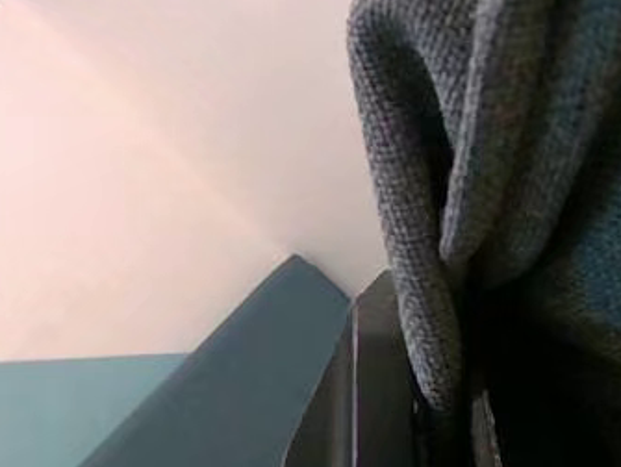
the spot at (486, 162) camera range	6.5 cm.
range to the spot at (484, 143)	6.4 cm.
point-to-point distance the spot at (303, 429)–the spot at (486, 162)	3.1 cm.
